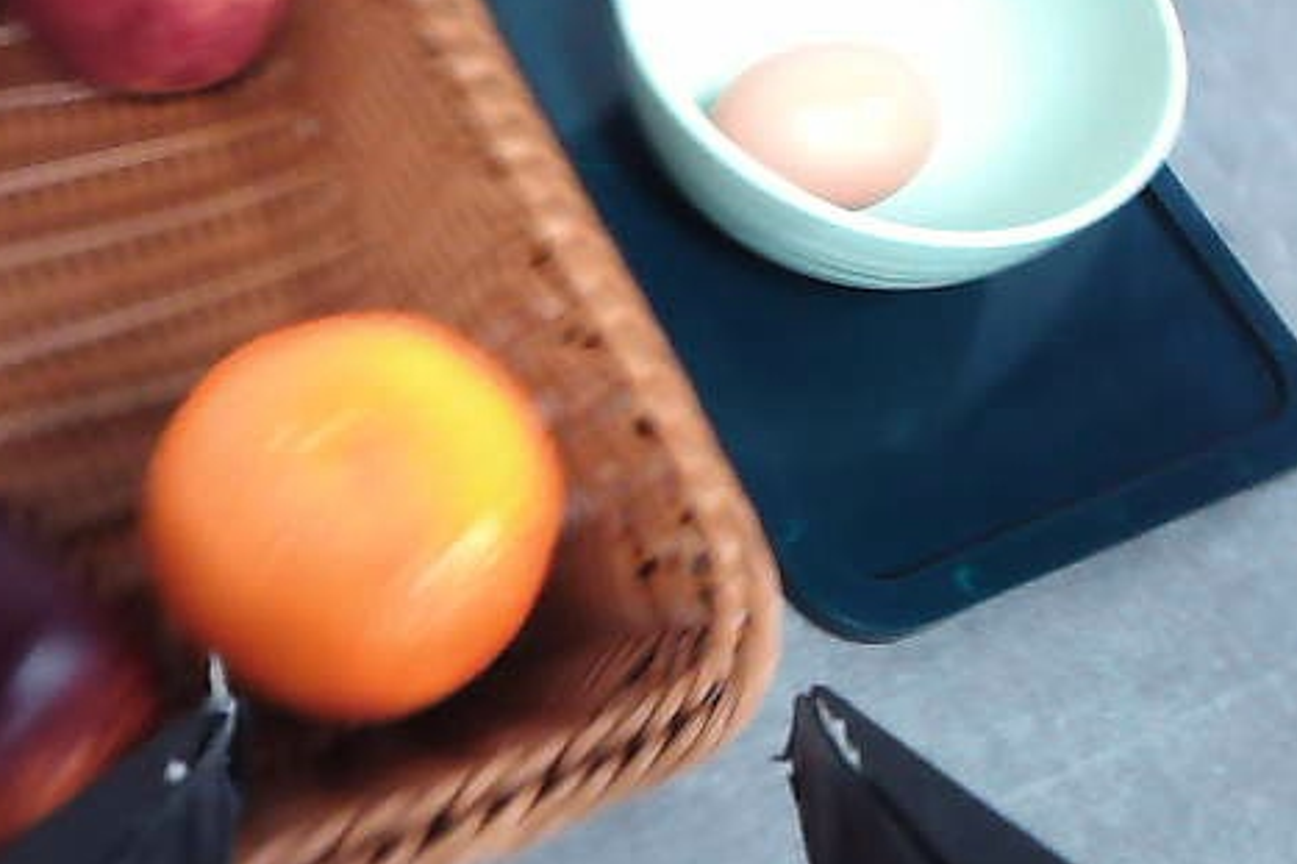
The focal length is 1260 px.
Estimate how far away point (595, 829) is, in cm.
27.1
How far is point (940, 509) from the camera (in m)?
0.309
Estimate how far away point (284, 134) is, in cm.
32.3
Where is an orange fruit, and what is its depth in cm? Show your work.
Position in the image: (359, 484)
Edges: (219, 655), (496, 362)
Apparent span = √((496 − 219)² + (655 − 362)²) = 403 px
Physical span ≈ 7.3 cm
Distance = focal length × physical span / apparent span = 1260 × 7.3 / 403 = 22.8 cm
